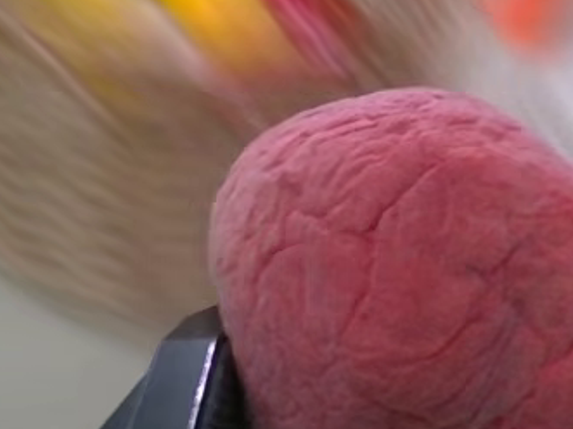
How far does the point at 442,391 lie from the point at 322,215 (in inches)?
0.83

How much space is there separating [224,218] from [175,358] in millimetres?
17

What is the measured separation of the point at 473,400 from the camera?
64mm

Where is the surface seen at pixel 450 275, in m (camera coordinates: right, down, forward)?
(0.016, 0.006, 0.065)

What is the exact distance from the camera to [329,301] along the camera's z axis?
6.7 centimetres

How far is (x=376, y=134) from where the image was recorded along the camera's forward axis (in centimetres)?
7.3

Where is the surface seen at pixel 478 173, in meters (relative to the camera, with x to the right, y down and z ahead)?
(0.019, -0.004, 0.068)

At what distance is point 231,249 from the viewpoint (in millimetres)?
76

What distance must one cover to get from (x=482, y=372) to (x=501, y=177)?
20 millimetres

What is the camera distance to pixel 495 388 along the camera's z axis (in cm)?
6.5

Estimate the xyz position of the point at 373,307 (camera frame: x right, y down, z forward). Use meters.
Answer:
(0.008, 0.009, 0.065)

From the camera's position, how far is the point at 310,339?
6.8cm

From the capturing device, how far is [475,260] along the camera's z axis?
65 mm

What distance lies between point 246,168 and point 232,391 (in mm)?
25

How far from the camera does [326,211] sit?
7.0 centimetres

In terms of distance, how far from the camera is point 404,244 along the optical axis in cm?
6.6

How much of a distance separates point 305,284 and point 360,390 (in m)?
0.01

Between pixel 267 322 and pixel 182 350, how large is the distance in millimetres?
10
